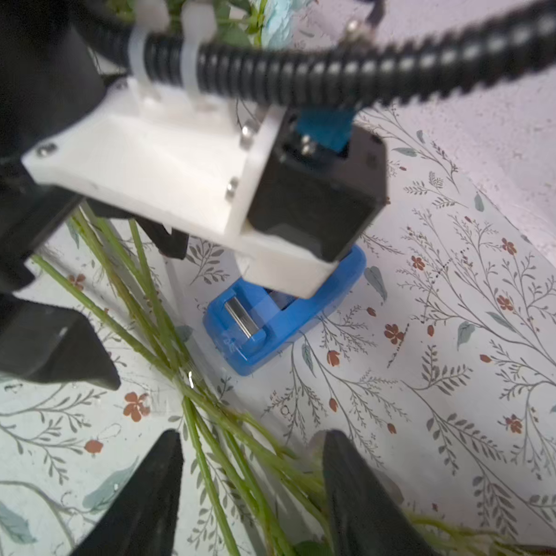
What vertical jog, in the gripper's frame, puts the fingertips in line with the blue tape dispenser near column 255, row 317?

1.0 inches down.

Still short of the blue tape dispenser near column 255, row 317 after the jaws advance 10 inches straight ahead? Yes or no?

No.

